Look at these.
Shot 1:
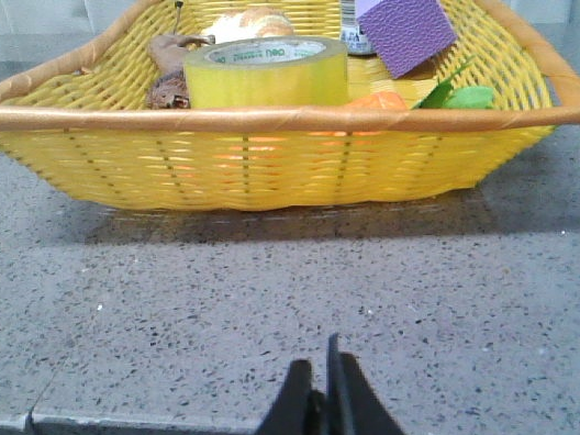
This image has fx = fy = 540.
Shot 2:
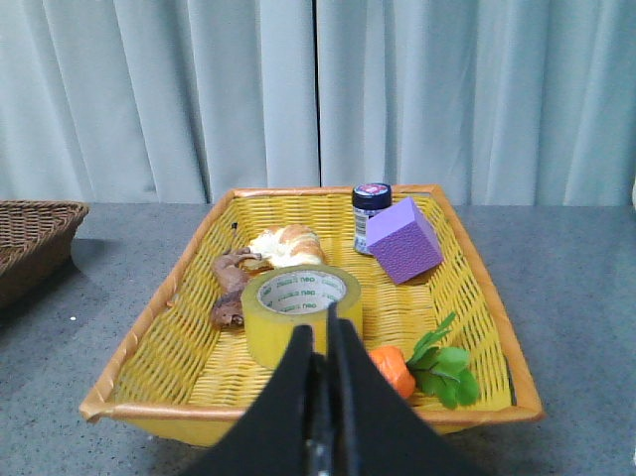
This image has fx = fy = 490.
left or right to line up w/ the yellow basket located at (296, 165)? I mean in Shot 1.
Left
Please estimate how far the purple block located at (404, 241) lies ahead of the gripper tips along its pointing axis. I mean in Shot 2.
37.6 cm
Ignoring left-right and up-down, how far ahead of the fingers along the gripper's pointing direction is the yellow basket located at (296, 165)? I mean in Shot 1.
16.4 cm
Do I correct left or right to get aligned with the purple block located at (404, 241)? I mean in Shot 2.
Right
